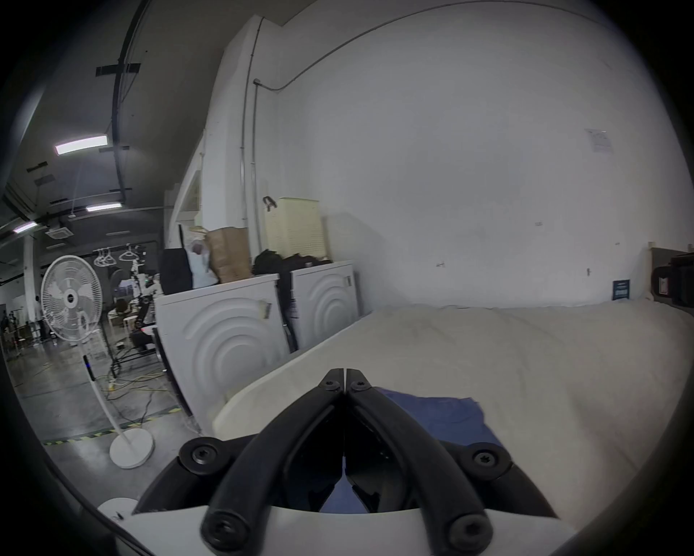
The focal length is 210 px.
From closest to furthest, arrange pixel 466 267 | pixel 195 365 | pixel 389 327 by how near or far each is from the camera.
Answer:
1. pixel 195 365
2. pixel 389 327
3. pixel 466 267

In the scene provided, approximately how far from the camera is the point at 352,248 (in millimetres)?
1596

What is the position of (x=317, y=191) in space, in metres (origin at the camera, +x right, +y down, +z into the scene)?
(-0.268, -0.781, 1.713)

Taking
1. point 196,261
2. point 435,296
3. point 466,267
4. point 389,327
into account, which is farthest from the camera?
point 435,296

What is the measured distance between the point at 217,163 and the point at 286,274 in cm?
162.0

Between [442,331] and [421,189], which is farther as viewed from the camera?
[421,189]

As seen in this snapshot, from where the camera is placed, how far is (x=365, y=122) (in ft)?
4.278

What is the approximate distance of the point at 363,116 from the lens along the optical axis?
129.9cm

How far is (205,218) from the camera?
6.270 ft

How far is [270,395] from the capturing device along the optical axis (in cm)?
53.6

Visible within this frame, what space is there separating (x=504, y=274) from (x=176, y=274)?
163.7 cm

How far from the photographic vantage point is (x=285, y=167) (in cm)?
192.2

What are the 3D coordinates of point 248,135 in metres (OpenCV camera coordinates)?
(-1.018, -1.485, 1.633)

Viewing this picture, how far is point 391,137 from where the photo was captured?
4.017ft

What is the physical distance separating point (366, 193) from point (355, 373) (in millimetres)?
1507

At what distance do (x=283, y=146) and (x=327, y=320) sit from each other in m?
1.922

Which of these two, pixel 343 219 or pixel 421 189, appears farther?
pixel 343 219

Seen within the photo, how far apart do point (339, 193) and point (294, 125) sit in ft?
3.540

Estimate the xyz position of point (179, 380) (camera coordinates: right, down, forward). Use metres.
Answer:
(-0.618, 0.374, 0.533)

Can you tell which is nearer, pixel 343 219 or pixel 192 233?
pixel 192 233

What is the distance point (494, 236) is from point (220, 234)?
1413 mm

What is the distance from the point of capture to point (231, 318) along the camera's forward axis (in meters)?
0.744

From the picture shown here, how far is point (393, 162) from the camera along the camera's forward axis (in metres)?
1.261
